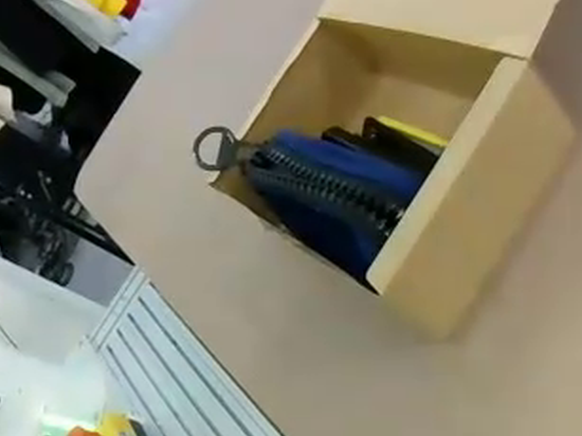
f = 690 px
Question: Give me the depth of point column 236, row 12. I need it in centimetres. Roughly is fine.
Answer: 91 centimetres from the camera.

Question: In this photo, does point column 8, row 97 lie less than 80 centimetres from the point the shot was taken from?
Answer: no

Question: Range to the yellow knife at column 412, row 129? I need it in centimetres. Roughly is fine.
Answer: I'd say 57 centimetres.

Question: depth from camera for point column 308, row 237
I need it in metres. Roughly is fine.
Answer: Approximately 0.55 metres.

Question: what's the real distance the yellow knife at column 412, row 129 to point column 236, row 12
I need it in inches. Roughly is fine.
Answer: Looks like 17 inches.

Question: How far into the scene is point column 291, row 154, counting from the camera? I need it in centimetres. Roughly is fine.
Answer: That's 52 centimetres.

